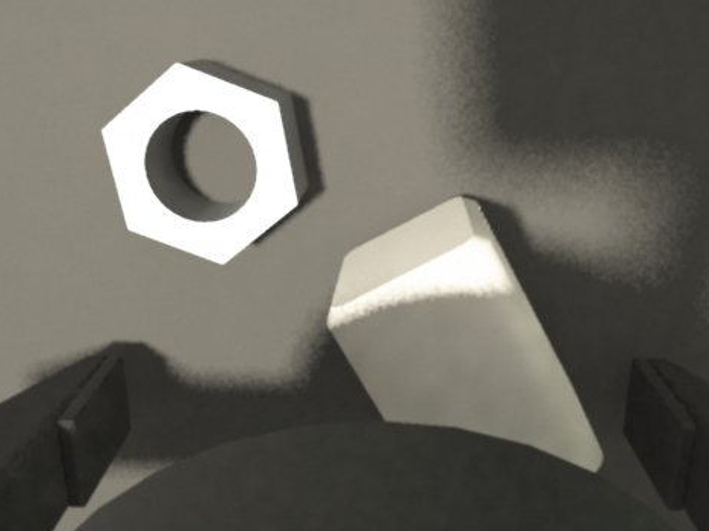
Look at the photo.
What distance is pixel (100,29) from the camera at?
1) 22.8 centimetres 2) 11.8 centimetres
2
What distance is pixel (108,3) from the camera at?
1) 4.5 centimetres 2) 18.8 centimetres 3) 11.7 centimetres 4) 7.3 centimetres
3
What distance is the nut at (161,182) from the camera at?
1) 11.6 centimetres 2) 2.9 centimetres 3) 7.3 centimetres 4) 4.6 centimetres
1
What distance is the plug at (455,336) from the camera at?
1) 9.7 centimetres 2) 19.4 centimetres
1
What distance is pixel (202,18) from the camera at?
1) 11.7 centimetres 2) 24.6 centimetres
1
What distance is pixel (520,65) from the camera at?
1) 11.5 centimetres 2) 20.6 centimetres
1
How far off is pixel (224,282) from whoever took this picture?
1) 26.5 centimetres 2) 13.0 centimetres
2
